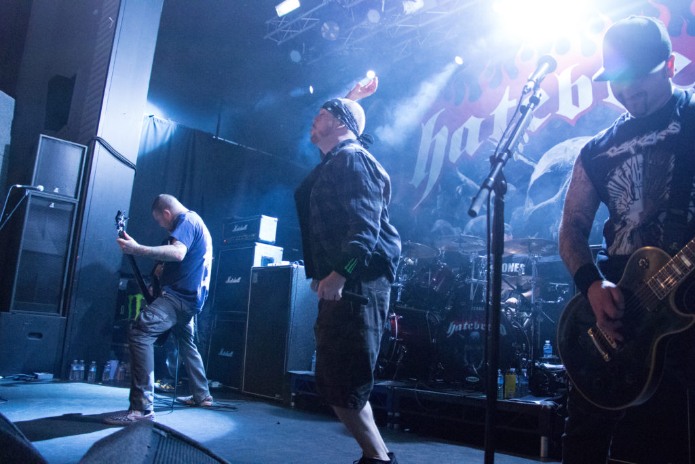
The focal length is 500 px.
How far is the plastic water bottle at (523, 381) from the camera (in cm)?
488.7
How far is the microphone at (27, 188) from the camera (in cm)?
581.4
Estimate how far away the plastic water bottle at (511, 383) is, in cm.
416.4
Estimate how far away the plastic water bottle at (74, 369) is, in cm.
590.2
